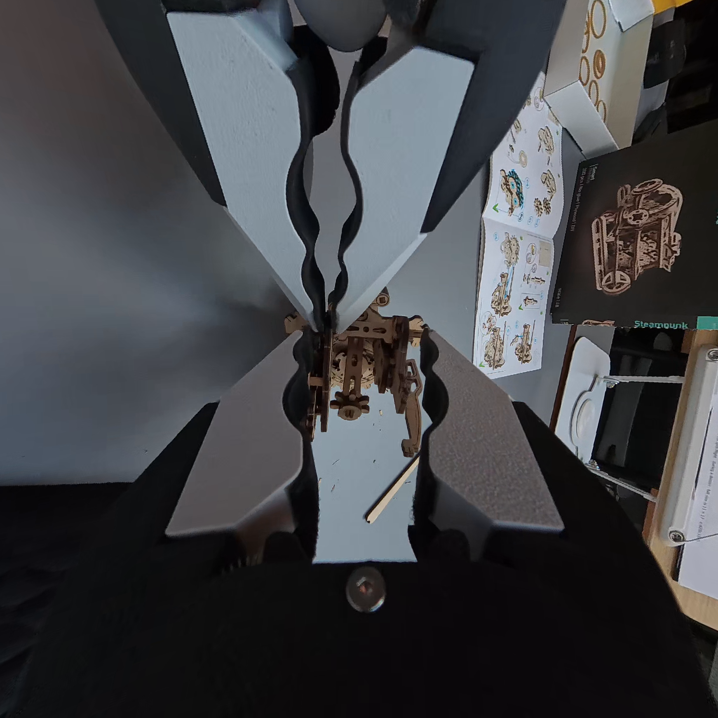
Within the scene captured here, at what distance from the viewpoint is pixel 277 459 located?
0.08 meters

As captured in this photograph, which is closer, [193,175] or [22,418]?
[22,418]

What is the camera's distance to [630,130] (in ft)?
1.31

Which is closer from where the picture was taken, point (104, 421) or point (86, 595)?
point (86, 595)

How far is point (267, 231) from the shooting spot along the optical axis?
0.339 ft

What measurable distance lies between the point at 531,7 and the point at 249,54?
2.23 inches

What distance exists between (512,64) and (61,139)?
163 mm

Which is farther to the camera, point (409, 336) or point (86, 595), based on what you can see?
point (409, 336)

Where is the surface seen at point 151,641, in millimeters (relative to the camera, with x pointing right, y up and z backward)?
(-28, -38, -46)

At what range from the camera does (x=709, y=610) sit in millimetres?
315

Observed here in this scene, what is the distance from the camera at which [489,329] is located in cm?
32.3

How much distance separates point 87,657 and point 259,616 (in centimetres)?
2.5

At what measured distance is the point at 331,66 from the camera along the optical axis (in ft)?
0.32

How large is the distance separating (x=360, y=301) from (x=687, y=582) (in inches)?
18.14

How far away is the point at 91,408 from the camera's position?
150 millimetres

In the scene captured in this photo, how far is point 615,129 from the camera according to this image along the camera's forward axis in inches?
16.09

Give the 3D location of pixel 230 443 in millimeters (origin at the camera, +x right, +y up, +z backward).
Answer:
(-31, -20, -81)

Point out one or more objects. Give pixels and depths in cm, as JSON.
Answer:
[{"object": "model", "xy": [361, 360], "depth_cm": 15.6}, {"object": "paper holder", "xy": [690, 450], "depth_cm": 32.9}, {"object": "loose wooden stick", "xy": [391, 492], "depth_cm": 26.5}, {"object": "instruction sheet", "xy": [515, 262], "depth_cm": 32.9}, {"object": "black kit box", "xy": [660, 228], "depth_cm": 31.9}, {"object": "side plate", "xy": [326, 381], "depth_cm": 14.4}]
